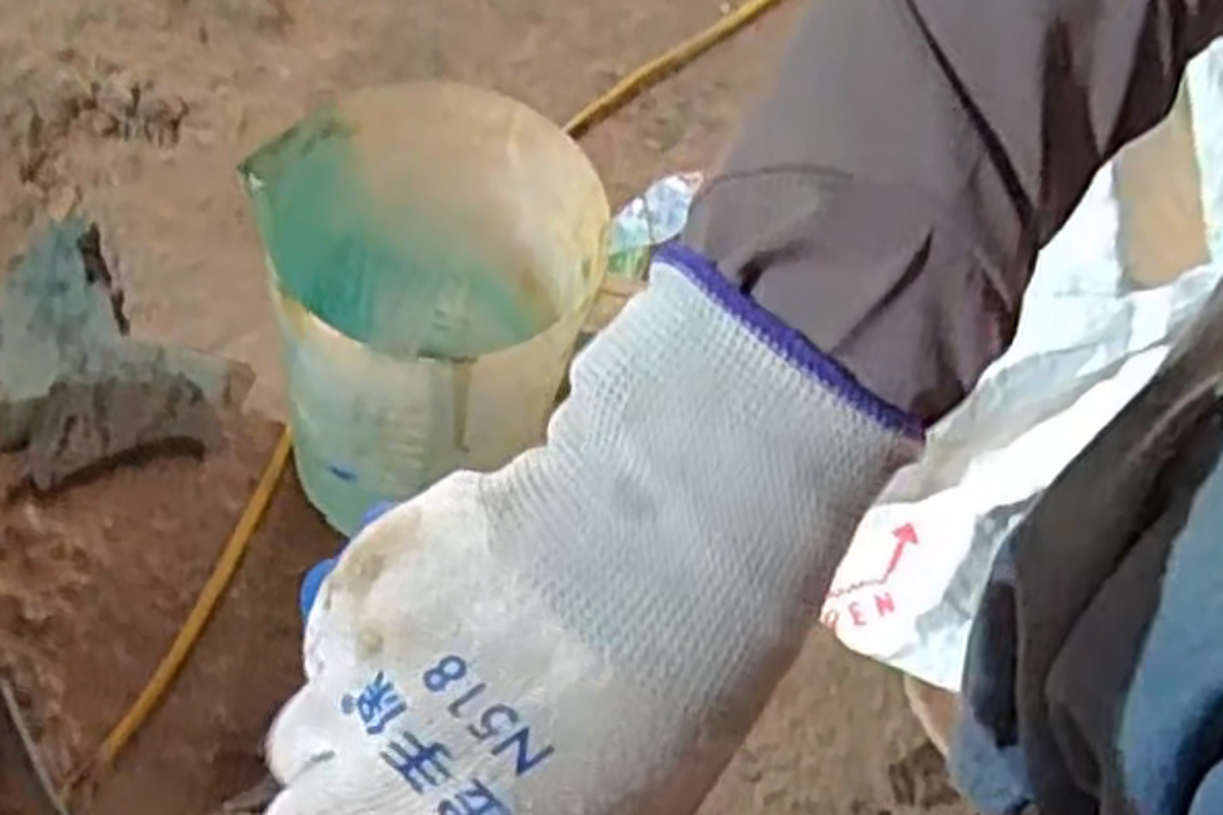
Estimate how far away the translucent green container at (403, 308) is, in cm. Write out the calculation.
Edges: (355, 91), (355, 533)
Real size ~ 19.9 cm
Size in pixels = 533 - 91 = 442 px
Focal length ~ 1290 px
Depth = focal length * real size / size in pixels = 1290 * 19.9 / 442 = 58.1 cm
